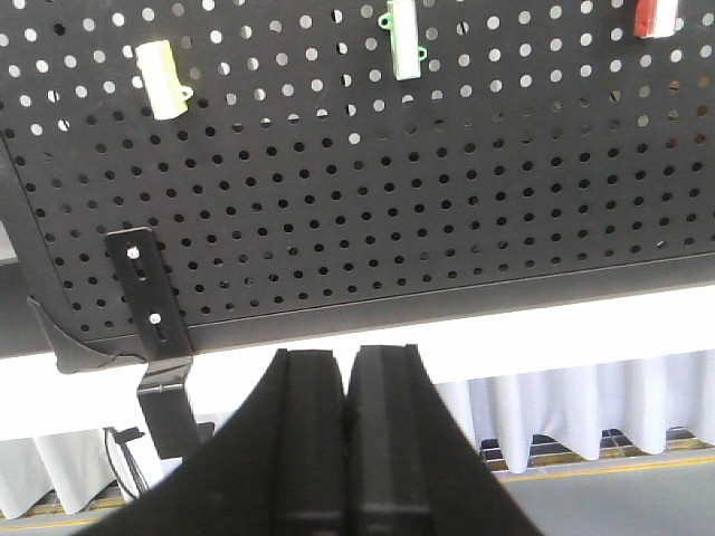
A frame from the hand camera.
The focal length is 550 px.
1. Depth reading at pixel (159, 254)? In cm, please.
33.4
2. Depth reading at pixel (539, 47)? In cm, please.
29.2
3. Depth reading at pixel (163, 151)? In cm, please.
31.0
